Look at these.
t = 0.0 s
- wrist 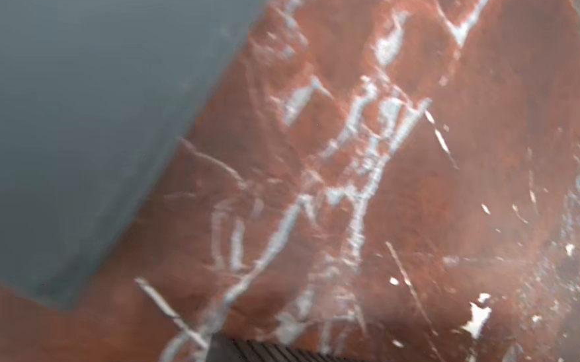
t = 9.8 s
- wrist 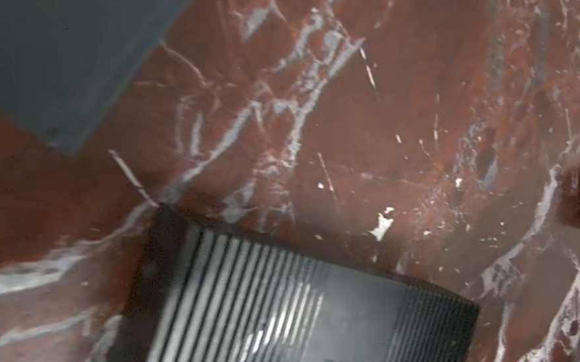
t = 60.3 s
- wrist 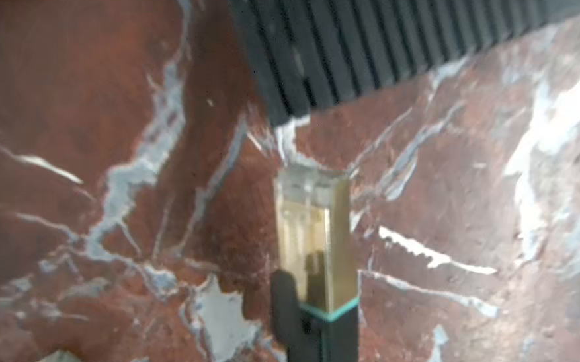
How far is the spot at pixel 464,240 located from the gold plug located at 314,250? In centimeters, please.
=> 5.4
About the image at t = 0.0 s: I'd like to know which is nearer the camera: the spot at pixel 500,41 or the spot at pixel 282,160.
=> spot at pixel 282,160
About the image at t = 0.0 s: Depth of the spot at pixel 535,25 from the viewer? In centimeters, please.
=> 16.0
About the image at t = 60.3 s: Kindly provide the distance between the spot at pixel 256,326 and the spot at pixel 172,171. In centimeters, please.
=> 4.1
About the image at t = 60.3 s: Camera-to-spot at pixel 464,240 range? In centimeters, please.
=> 10.7
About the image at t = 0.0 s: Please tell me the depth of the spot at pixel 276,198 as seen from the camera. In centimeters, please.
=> 12.4
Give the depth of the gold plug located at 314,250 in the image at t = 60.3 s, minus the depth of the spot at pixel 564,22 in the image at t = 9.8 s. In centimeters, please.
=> -17.3
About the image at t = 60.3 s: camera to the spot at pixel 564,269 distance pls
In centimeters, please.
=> 10.8
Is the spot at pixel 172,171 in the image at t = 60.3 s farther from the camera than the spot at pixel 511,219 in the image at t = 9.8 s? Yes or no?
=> No
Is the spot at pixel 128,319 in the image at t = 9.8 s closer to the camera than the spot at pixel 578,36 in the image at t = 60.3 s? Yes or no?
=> No
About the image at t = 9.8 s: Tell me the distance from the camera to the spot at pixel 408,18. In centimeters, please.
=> 18.3
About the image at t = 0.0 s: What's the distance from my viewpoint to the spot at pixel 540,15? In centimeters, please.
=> 16.0
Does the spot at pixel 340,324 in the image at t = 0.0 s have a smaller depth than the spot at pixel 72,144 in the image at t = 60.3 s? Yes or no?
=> No
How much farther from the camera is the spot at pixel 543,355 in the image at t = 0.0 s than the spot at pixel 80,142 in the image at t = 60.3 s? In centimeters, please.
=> 5.2
